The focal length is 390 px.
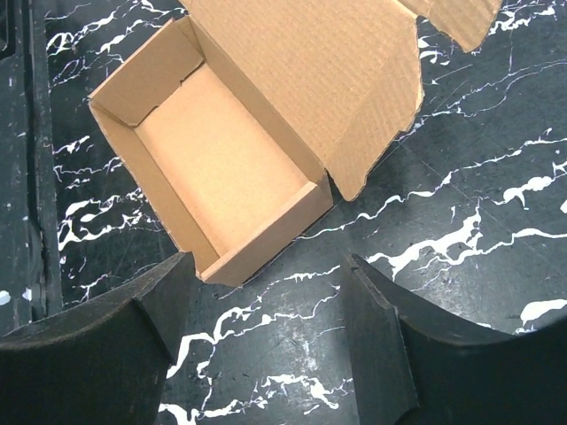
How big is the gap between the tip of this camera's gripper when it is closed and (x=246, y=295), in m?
0.13

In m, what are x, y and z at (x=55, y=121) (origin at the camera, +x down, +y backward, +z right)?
(-0.091, -0.384, -0.229)

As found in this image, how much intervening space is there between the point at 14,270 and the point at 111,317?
34.7 cm

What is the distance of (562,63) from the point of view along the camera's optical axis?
0.25m

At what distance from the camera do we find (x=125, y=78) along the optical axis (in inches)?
11.84

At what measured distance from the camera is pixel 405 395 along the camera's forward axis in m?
0.07

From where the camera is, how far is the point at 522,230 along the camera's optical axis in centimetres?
22.9

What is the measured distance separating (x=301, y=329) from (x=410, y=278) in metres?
0.08

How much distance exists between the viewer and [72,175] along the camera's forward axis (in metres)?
0.36

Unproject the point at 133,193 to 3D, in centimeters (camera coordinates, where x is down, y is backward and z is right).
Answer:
(-1.6, -32.9, -12.9)

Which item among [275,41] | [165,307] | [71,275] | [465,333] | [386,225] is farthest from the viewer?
[71,275]

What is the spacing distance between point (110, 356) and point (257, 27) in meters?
0.22

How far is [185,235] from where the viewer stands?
0.864 ft

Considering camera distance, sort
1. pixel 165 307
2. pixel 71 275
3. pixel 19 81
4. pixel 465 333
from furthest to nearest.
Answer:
pixel 19 81 > pixel 71 275 > pixel 165 307 > pixel 465 333

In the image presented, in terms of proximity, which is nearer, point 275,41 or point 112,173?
point 275,41

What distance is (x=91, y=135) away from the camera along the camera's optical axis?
0.36 metres

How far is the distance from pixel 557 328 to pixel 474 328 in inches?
1.51

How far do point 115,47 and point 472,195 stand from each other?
0.35 m

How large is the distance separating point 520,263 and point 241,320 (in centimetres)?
18.2

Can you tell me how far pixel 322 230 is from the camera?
26.8cm

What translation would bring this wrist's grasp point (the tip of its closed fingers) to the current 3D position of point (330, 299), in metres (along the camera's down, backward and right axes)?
(0.039, -0.106, 0.039)

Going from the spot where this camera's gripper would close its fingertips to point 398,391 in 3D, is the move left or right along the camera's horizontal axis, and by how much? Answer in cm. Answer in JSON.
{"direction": "right", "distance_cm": 3.1}

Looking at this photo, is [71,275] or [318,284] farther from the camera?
[71,275]

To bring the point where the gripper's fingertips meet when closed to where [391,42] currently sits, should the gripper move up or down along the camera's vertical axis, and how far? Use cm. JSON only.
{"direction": "up", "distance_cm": 9.7}

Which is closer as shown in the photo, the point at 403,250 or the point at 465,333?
the point at 465,333

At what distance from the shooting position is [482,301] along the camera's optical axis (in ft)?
0.74

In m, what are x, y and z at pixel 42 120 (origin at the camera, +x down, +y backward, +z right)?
(-0.095, -0.396, -0.250)
